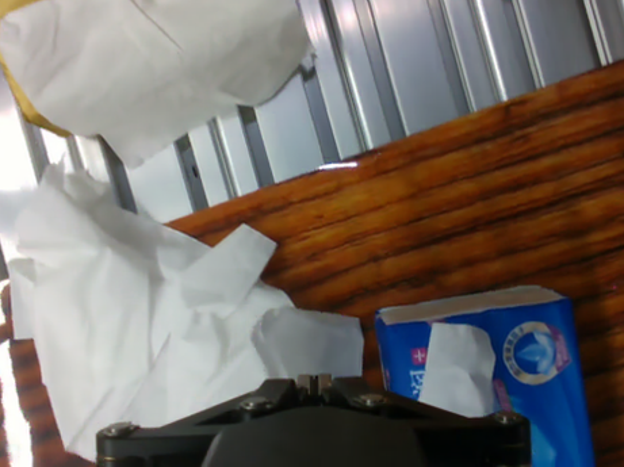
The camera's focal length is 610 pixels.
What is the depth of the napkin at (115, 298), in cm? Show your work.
True size ≈ 15.5 cm
Opposite edges: (13, 331), (274, 248)
Size in pixels = √((274 - 13)² + (331 - 248)²) = 274 px
Distance from the camera = focal length · true size / size in pixels = 610 · 15.5 / 274 = 34.5 cm
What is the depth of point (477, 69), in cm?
34.5
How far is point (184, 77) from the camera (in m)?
0.30
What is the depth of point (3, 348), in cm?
34.9
